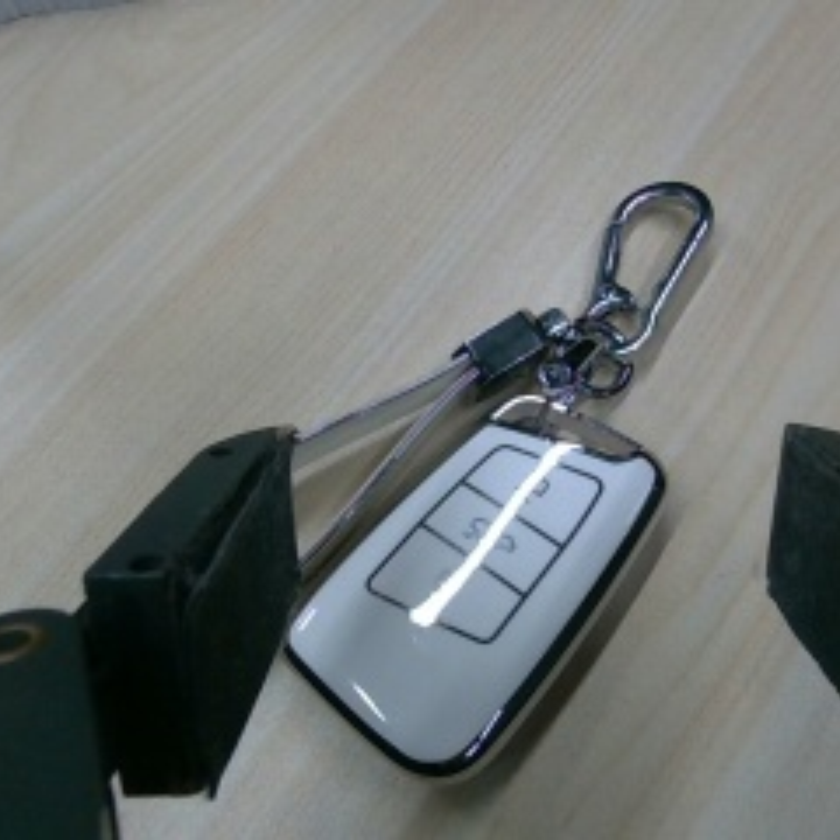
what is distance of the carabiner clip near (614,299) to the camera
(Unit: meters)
0.157 meters

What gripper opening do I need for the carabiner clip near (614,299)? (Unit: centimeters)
1.8 centimeters

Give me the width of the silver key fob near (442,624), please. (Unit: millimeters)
37 millimeters

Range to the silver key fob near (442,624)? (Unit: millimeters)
120 millimeters

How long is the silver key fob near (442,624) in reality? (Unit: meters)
0.064 meters

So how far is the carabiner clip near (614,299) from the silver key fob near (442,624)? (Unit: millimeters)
76 millimeters

